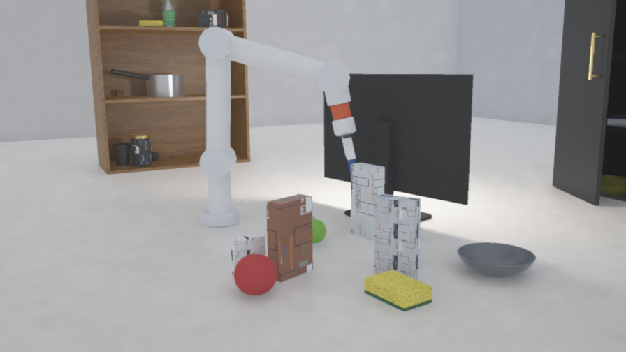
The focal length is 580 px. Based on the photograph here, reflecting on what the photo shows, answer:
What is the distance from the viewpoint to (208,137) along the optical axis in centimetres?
159.3

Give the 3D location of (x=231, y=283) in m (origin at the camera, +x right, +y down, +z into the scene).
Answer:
(-0.168, 0.221, 1.197)

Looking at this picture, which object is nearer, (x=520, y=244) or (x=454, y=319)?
(x=454, y=319)

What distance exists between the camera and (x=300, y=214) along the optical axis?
1218mm

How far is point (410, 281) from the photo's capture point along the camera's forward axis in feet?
3.64

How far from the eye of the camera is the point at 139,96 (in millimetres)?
2683

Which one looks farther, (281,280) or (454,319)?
(281,280)

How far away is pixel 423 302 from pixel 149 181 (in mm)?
1473

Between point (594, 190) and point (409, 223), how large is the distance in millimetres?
934

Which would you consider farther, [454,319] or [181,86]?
[181,86]

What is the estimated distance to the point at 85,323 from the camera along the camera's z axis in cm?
101.4

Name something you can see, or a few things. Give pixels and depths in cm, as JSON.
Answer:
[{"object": "sponge", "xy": [398, 290], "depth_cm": 106.2}, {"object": "box", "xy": [290, 235], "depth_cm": 120.0}]

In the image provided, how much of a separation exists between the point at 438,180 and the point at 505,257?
0.33 meters

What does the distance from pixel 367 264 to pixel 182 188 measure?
3.434 ft

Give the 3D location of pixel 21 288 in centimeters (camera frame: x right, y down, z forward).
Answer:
(-59.2, 22.9, 117.8)

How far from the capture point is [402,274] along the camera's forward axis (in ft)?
3.76

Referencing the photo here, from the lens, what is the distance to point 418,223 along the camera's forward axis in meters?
1.18

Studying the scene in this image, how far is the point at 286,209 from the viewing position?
3.877ft
